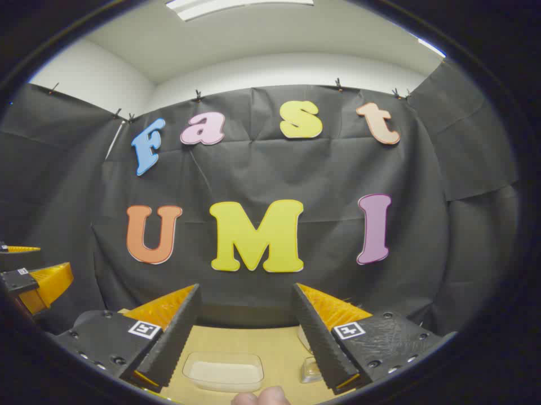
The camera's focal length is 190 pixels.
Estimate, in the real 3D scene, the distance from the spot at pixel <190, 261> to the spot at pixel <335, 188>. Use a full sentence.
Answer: Taking depth into account, the spot at pixel <190, 261> and the spot at pixel <335, 188> are 65.9 cm apart.
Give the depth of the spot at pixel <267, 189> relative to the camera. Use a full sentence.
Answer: The spot at pixel <267, 189> is at a depth of 70.9 cm.
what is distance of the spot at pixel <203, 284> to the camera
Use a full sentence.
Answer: The z-distance from the camera to the spot at pixel <203, 284> is 62.6 cm.
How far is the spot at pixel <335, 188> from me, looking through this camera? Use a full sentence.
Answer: The picture puts the spot at pixel <335, 188> at a depth of 69.5 cm.
